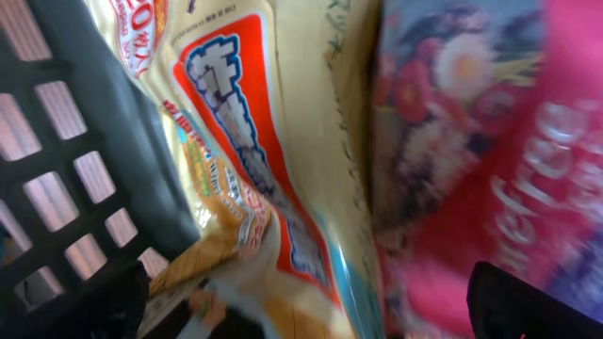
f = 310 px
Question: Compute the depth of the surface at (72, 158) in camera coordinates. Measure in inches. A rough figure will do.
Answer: Approximately 6 inches

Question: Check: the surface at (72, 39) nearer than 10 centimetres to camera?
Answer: No

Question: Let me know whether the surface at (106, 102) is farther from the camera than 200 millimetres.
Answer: No

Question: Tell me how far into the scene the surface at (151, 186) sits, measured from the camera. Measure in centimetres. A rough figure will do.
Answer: Approximately 18 centimetres

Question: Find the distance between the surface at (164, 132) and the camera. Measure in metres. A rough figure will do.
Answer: Approximately 0.17 metres

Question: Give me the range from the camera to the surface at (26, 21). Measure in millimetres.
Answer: Approximately 128 millimetres

